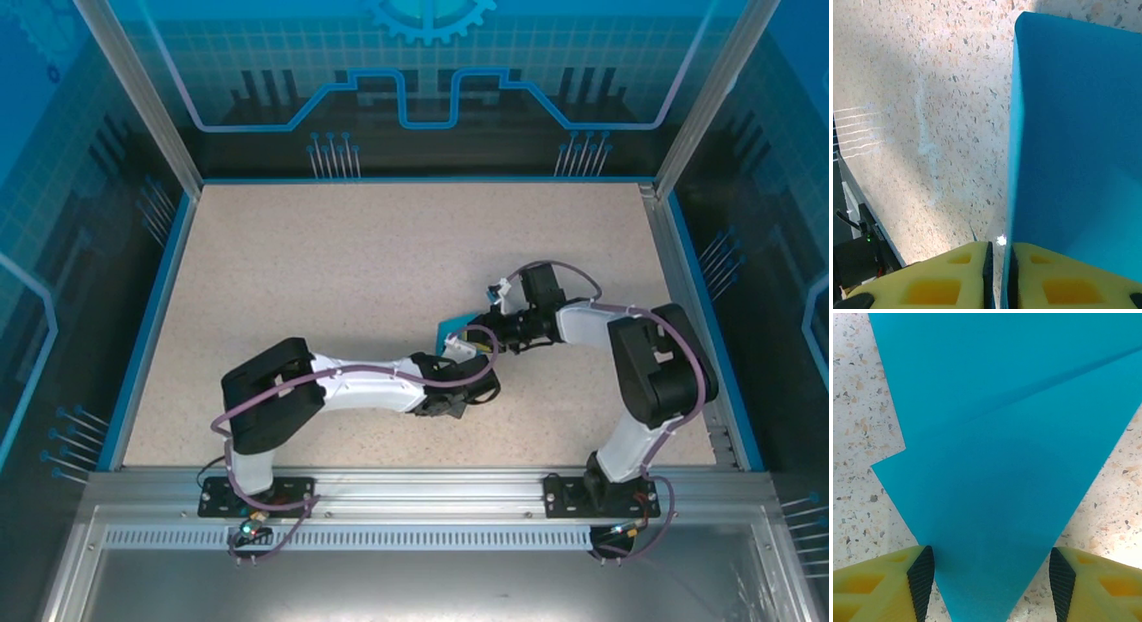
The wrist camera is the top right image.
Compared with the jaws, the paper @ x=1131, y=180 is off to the right.
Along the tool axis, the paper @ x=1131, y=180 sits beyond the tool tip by 2 cm.
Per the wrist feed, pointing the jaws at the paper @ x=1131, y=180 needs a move up.
